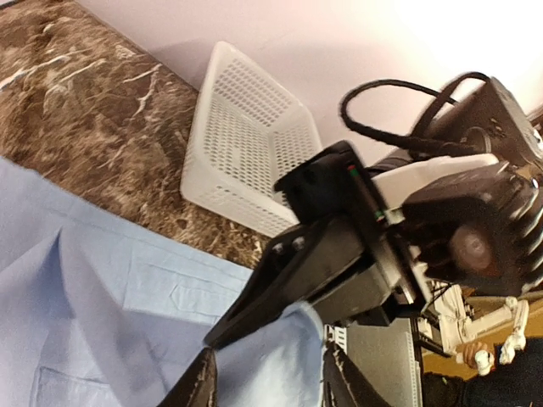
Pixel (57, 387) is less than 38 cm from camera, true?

yes

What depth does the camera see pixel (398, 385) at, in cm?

55.4 cm

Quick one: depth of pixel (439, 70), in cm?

51.1 cm

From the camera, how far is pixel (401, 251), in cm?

13.0 cm

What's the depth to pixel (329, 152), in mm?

133 mm

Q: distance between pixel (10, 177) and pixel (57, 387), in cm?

20.9 cm

